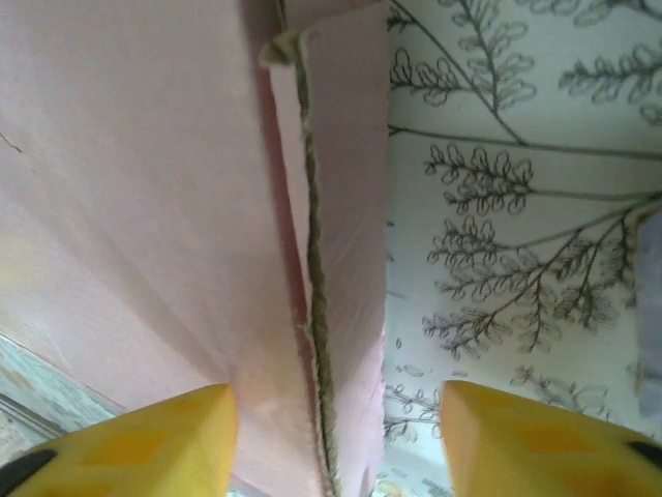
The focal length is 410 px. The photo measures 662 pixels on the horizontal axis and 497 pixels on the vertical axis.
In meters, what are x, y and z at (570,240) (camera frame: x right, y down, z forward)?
(0.042, -0.001, 0.071)

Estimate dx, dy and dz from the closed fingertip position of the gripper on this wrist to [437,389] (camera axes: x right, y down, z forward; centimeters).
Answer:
(2.6, 0.2, 1.5)

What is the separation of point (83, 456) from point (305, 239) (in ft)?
0.161

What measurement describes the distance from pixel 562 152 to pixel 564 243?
0.017 m

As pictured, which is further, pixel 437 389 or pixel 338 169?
pixel 437 389

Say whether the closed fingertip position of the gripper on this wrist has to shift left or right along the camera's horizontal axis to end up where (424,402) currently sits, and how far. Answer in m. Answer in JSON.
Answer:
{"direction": "right", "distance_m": 0.024}

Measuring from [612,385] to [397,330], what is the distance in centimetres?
4.7

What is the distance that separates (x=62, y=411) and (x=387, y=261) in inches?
16.04

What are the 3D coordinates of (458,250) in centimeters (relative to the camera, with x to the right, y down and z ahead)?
(2.5, 0.0, 8.2)

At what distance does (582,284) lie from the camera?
74 mm

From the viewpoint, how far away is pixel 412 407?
0.385 feet

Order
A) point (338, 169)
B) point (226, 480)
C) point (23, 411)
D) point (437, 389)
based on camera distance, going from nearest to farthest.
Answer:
point (338, 169) < point (226, 480) < point (437, 389) < point (23, 411)

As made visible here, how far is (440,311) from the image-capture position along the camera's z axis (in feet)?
0.306

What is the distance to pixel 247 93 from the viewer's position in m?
0.056

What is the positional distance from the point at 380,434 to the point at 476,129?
0.099 m

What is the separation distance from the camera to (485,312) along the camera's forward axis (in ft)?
0.286

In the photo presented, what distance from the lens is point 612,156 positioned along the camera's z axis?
0.061 metres

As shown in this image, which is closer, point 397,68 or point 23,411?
point 397,68

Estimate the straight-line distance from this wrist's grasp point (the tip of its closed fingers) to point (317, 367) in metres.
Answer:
0.015

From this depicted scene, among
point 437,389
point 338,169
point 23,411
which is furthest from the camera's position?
point 23,411

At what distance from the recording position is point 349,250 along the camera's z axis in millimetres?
76

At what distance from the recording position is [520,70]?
6.1cm

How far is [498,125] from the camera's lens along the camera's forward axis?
6.7 cm

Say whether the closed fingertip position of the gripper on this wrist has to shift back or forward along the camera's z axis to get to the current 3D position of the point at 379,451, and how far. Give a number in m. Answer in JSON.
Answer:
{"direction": "forward", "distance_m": 0.040}

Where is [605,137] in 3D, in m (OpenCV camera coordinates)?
(0.041, -0.017, 0.060)

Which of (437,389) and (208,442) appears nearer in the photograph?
(208,442)

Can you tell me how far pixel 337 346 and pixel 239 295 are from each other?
0.023m
